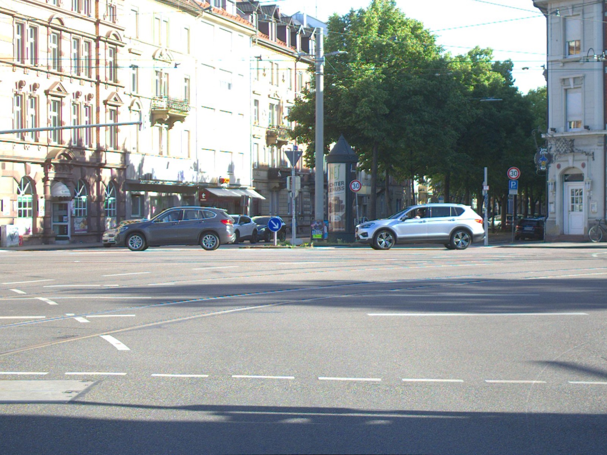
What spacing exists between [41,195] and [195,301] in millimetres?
49426

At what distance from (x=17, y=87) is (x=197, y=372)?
5446cm

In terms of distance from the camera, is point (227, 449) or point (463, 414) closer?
point (227, 449)

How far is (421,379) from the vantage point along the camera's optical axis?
10971 millimetres

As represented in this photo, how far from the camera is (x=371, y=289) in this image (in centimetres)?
2151

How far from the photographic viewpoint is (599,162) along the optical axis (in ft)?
189

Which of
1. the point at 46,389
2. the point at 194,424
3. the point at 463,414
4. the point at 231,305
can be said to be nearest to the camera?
the point at 194,424

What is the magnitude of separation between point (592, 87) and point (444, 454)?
5245cm

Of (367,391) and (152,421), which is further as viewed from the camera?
(367,391)

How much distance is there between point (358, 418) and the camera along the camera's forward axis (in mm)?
9004

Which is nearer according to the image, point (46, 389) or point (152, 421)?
point (152, 421)

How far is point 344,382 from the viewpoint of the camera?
35.5ft

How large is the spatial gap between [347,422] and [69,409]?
1925mm

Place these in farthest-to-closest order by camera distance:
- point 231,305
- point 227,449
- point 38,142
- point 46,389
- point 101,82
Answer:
point 101,82, point 38,142, point 231,305, point 46,389, point 227,449

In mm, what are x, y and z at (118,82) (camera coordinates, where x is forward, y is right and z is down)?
(74395, -10565, -8234)

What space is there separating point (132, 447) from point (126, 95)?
6839cm

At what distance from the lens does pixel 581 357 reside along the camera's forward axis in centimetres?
1271

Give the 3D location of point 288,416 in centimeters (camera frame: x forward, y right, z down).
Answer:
(901, -11, 130)

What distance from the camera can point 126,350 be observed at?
12.7 metres

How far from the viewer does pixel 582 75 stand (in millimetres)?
58444

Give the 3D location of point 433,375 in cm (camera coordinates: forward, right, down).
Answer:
(1125, 113, 127)

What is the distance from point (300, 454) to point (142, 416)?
61.9 inches

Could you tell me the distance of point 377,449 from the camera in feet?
26.0
